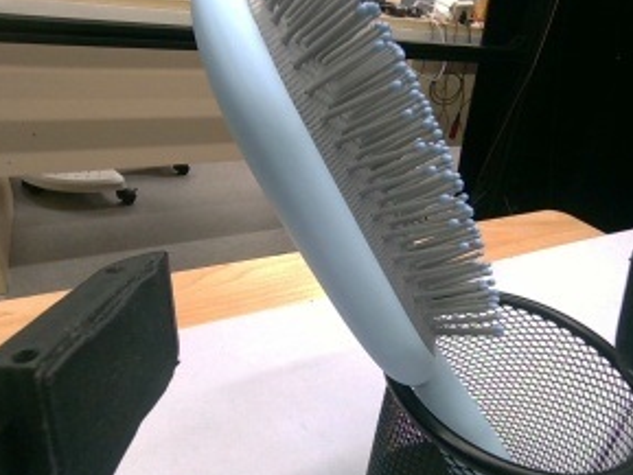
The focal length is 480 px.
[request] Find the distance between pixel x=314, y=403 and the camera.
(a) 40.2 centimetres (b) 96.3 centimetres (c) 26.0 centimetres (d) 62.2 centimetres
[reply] c
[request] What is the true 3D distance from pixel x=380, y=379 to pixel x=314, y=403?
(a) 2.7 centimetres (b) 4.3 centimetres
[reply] b
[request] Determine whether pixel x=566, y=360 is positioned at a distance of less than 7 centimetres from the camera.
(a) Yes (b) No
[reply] b
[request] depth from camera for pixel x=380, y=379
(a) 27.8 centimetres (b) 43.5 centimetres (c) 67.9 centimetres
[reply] a
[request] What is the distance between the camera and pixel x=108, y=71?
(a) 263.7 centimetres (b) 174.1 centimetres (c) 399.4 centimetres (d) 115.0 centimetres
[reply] d
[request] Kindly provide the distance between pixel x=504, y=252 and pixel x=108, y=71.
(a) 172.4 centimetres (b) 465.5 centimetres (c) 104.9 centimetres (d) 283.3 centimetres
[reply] c
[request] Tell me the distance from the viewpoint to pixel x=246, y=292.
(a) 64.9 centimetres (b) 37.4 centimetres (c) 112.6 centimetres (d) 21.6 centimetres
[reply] b
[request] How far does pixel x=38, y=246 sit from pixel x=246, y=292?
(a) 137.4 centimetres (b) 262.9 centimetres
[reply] a
